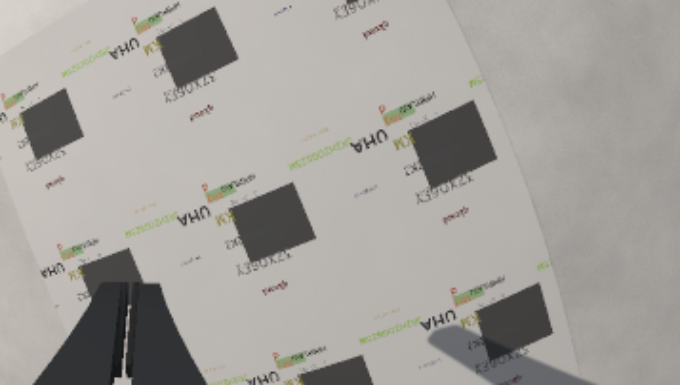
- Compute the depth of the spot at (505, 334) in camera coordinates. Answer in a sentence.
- The spot at (505, 334) has a depth from the camera of 0.216 meters.
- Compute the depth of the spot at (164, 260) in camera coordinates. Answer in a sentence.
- The spot at (164, 260) has a depth from the camera of 0.220 meters.
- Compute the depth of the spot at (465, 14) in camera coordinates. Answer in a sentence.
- The spot at (465, 14) has a depth from the camera of 0.200 meters.
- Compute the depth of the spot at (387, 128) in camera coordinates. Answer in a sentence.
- The spot at (387, 128) has a depth from the camera of 0.208 meters.
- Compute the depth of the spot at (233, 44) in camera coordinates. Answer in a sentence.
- The spot at (233, 44) has a depth from the camera of 0.206 meters.
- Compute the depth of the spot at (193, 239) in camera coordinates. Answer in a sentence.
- The spot at (193, 239) has a depth from the camera of 0.218 meters.
